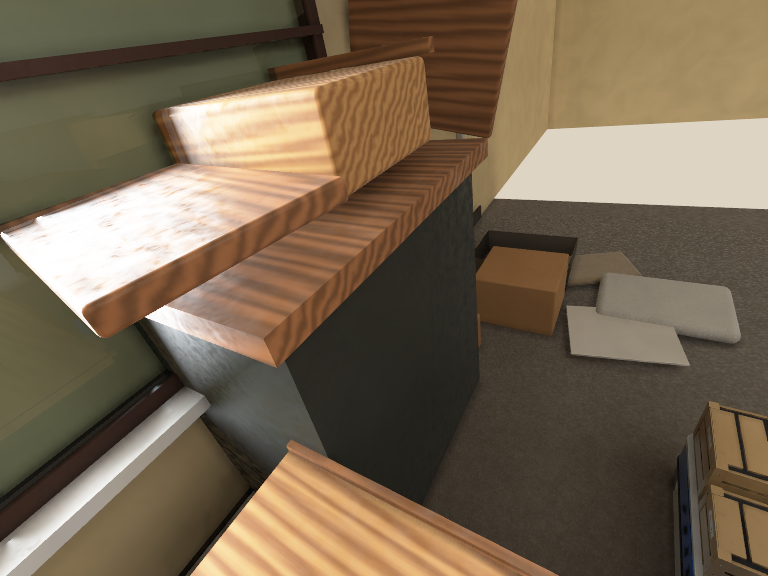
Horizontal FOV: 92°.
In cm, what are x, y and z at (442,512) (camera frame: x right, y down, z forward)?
(25.0, 96.0, 157.4)

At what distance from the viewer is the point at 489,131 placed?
166.5cm

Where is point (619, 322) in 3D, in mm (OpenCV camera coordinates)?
(1417, 208, 2216)

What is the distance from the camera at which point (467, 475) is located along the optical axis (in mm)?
1685

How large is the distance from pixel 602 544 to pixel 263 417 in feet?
4.460

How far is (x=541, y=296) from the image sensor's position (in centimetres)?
217.3

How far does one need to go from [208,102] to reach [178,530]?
1.504 meters

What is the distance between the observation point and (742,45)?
4.621 meters

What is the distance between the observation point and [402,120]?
39.92 inches

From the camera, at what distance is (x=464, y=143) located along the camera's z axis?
1.403 metres

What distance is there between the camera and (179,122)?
100.7 cm

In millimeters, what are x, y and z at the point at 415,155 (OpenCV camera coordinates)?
(118, -497, 1381)

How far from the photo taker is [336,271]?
75.8 centimetres

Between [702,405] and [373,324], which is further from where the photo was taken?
[702,405]

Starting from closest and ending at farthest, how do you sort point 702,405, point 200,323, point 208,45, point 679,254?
point 200,323 → point 208,45 → point 702,405 → point 679,254

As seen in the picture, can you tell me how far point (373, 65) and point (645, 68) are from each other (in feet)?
19.980

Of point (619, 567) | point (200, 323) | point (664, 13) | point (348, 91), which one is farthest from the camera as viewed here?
point (664, 13)

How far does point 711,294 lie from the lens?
224.3 cm

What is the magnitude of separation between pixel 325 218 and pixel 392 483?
3.103ft

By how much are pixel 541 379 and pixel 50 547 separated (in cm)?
204.9

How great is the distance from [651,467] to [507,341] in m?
0.942

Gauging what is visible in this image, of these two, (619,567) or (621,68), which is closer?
(619,567)

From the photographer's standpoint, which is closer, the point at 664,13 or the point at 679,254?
the point at 679,254
